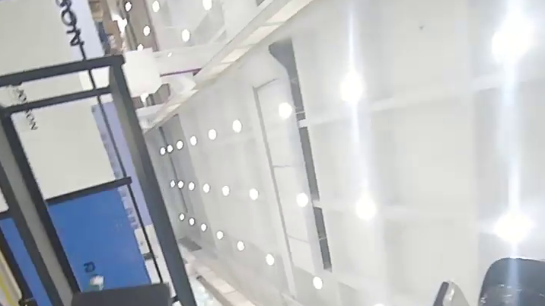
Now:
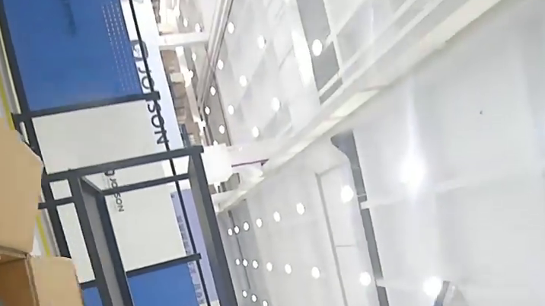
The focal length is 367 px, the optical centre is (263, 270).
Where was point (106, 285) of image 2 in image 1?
[22, 214]
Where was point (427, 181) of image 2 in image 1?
[366, 99]
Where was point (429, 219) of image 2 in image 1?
[366, 140]
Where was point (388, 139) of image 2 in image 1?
[328, 51]
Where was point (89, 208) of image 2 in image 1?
out of view
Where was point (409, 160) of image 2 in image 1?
[349, 75]
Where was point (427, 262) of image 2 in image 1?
[362, 183]
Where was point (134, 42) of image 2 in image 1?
out of view
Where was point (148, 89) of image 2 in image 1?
out of view
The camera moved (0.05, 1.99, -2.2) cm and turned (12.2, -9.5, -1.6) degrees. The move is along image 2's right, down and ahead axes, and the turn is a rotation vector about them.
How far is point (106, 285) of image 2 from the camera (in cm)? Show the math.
Same point in image 1: (22, 214)
Lens distortion: too large to triangulate
Depth ~ 99.1 cm
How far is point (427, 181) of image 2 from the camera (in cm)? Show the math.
Same point in image 1: (366, 99)
Lens distortion: small
With the camera's turn undone = (366, 99) rotated by (-12.2, 9.5, 1.6) degrees = (429, 183)
Shift in x = 429 - 427 = 2 px, too small to triangulate
Depth ~ 464.8 cm
